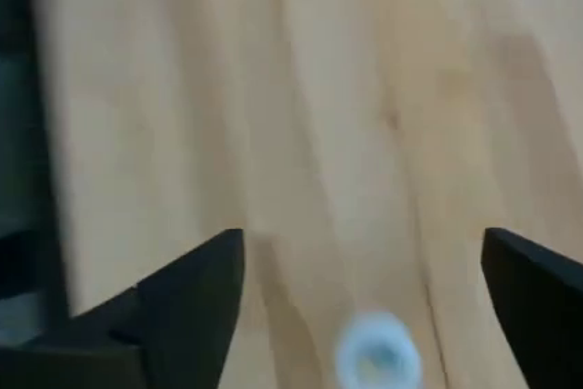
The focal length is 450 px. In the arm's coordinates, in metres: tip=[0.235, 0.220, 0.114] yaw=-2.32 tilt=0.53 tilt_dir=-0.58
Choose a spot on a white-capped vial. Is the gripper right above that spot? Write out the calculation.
White-capped vial: pixel (375, 359)
Where the gripper would land: (376, 252)
Gap right in the image ≈ -0.001 m
Gap up in the image ≈ -0.053 m
Image right, in the arm's axes = (cos(yaw), sin(yaw)) = (cos(-2.32), sin(-2.32)) = (-0.681, -0.732)
Image up, in the arm's axes = (-sin(yaw), cos(yaw)) = (0.732, -0.681)
Move = gap right × image right + gap up × image up = -0.001 × (-0.681, -0.732) + (-0.053) × (0.732, -0.681) = (-0.038, 0.037) m
New position = tip + move = (0.235, 0.220) + (-0.038, 0.037) = (0.197, 0.257) m
Distance to move = √((-0.038)² + 0.037²) = 0.053 m
Lined up (within 0.02 m)? 0.053 ≥ 0.02, so no
